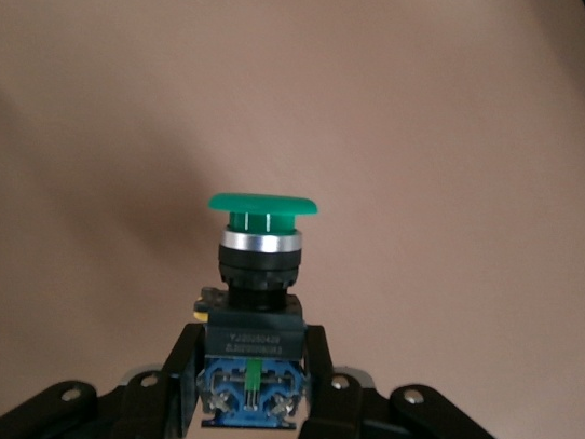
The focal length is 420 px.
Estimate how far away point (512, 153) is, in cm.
35.0
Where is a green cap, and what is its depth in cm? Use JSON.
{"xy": [254, 213], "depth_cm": 13.6}
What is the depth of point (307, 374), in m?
0.132
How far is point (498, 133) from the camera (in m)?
0.347
